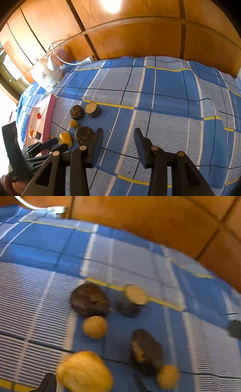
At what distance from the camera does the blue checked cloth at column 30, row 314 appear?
roughly 14.9cm
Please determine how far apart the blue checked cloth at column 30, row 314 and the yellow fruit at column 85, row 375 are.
roughly 9.1cm
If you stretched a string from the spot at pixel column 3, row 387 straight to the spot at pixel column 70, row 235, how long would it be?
roughly 27.5cm
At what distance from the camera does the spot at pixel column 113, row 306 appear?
roughly 20.3cm
